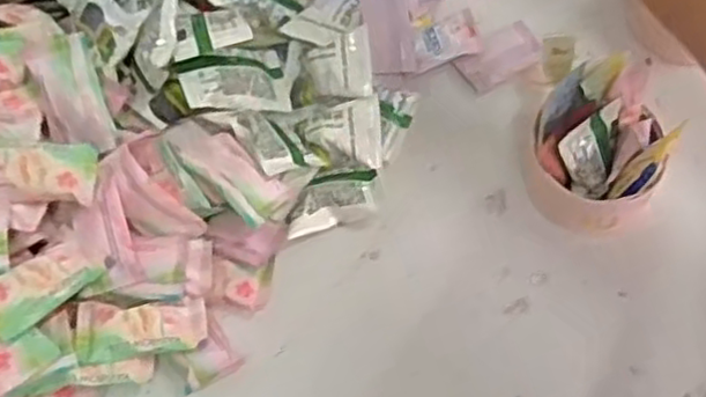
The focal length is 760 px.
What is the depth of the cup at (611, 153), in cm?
46.3
